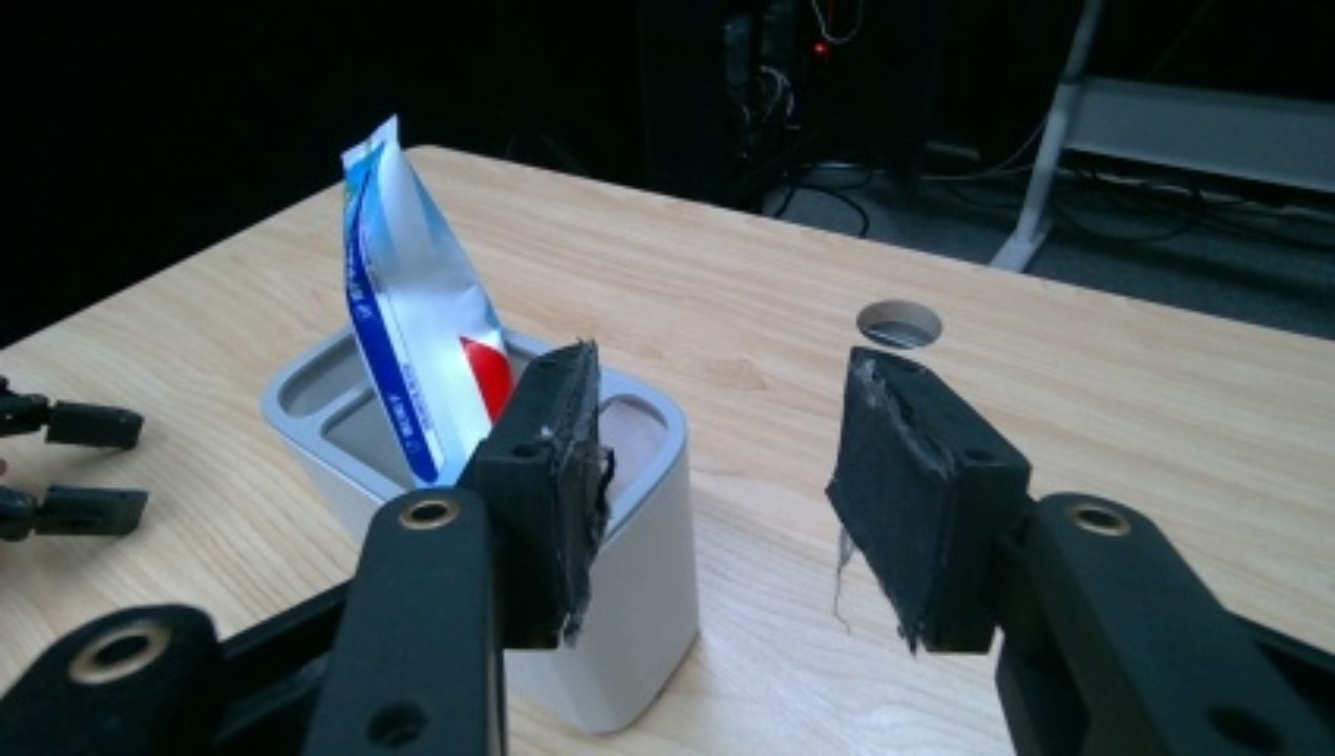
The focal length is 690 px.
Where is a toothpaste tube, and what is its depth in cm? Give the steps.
Location: (420, 307)
Endpoints: (353, 330), (478, 276)
Size in pixels = sqrt((478 - 353)^2 + (330 - 276)^2) = 136 px
Physical size: about 4.4 cm
Distance from the camera = focal length * physical size / size in pixels = 690 * 4.4 / 136 = 22.3 cm
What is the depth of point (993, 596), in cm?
7.4
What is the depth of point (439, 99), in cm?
126.4
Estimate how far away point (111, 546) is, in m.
0.338
